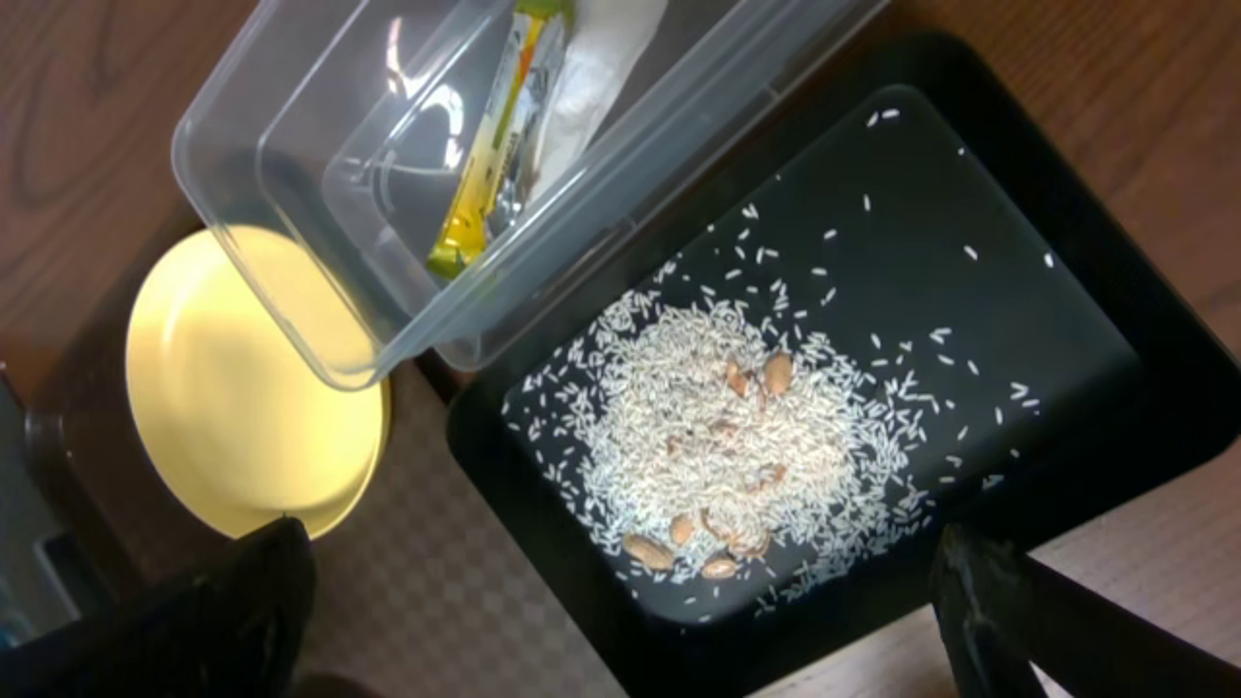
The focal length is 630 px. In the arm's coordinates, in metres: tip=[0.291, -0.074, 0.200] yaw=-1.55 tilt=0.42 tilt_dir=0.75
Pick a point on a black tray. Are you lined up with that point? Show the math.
Black tray: at (1096, 338)
Spot straight below the gripper: (744, 372)
Gap right in the picture ≈ 0.139 m
Gap up in the picture ≈ 0.021 m
Picture right, in the arm's axes = (cos(yaw), sin(yaw)) = (cos(-1.55), sin(-1.55)) = (0.021, -1.000)
Picture up, in the arm's axes = (-sin(yaw), cos(yaw)) = (1.000, 0.021)
Move = gap right · picture right + gap up · picture up = 0.139 · (0.021, -1.000) + 0.021 · (1.000, 0.021) = (0.024, -0.139) m
Goal = tip + move = (0.291, -0.074) + (0.024, -0.139) = (0.315, -0.213) m
Length of the move = √(0.024² + (-0.139)²) = 0.141 m
Lined up (within 0.02 m)? 0.141 ≥ 0.02, so no
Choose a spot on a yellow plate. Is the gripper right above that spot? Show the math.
Yellow plate: at (260, 439)
Spot straight below the gripper: (744, 372)
Gap right in the picture ≈ -0.287 m
Gap up in the picture ≈ -0.057 m
Picture right, in the arm's axes = (cos(yaw), sin(yaw)) = (cos(-1.55), sin(-1.55)) = (0.021, -1.000)
Picture up, in the arm's axes = (-sin(yaw), cos(yaw)) = (1.000, 0.021)
Move = gap right · picture right + gap up · picture up = -0.287 · (0.021, -1.000) + (-0.057) · (1.000, 0.021) = (-0.063, 0.286) m
Goal = tip + move = (0.291, -0.074) + (-0.063, 0.286) = (0.228, 0.212) m
Length of the move = √((-0.063)² + 0.286²) = 0.293 m
Lined up (within 0.02 m)? 0.293 ≥ 0.02, so no
